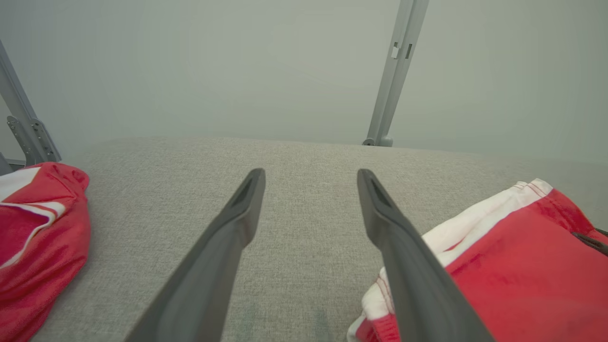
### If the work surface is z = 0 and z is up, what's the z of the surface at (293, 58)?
Its height is 77 mm.

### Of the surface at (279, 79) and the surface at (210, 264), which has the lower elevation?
It's the surface at (279, 79).

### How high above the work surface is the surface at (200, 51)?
Its height is 81 mm.

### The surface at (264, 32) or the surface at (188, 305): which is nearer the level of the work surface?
It's the surface at (188, 305).

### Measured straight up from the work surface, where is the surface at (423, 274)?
Its height is 114 mm.

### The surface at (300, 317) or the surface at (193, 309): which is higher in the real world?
The surface at (193, 309) is higher.

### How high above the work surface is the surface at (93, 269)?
It's 0 mm up.

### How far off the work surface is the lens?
The camera is at 169 mm.

